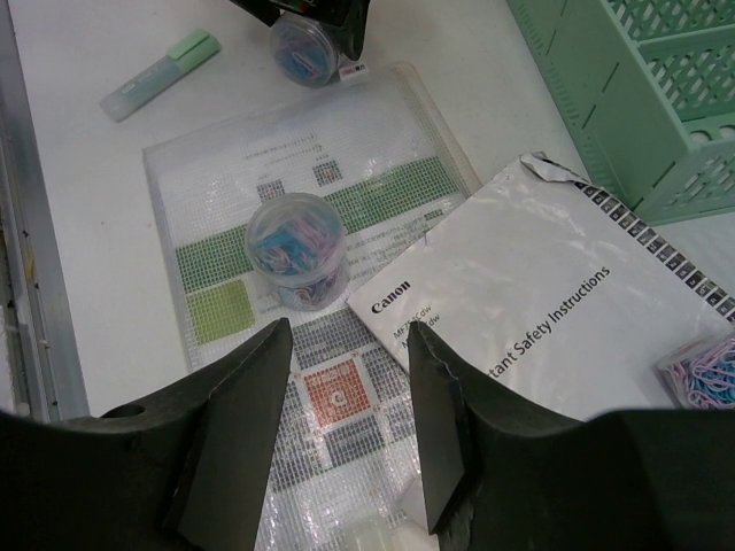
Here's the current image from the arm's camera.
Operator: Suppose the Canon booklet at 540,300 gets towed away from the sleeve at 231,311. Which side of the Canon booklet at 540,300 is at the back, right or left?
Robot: Left.
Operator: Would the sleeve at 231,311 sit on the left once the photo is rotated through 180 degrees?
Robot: No.
